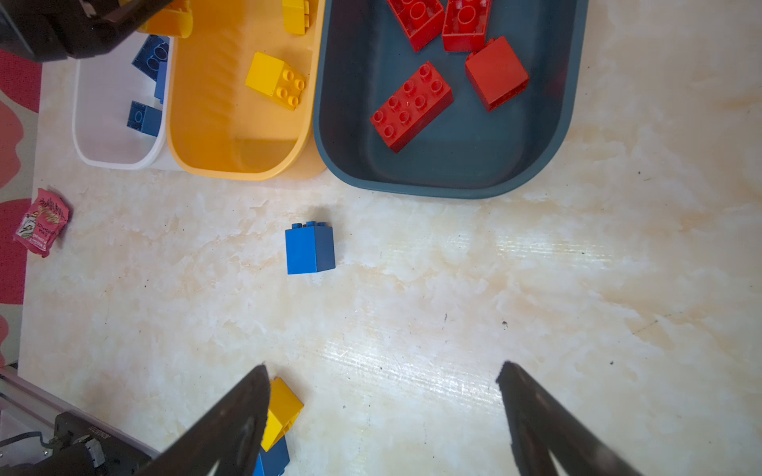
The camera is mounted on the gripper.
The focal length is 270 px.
[request] Would cropping away the right half of this picture keep the part of the yellow tub at 236,137 in view? Return JSON.
[reply] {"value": "yes"}
[request] Seen from the wrist camera, if a straight sideways move brings the gripper against the blue brick at 310,256, which side of the blue brick at 310,256, left or right, gets touched? Return JSON.
[reply] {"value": "right"}
[request] When the gripper slides sideways to push the blue brick at 310,256, which side of the gripper leads, right or left, from the camera's view? Return JSON.
[reply] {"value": "left"}
[request] Should the camera swing left or right to bring the yellow tub at 236,137 toward the centre of the view? Return JSON.
[reply] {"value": "left"}
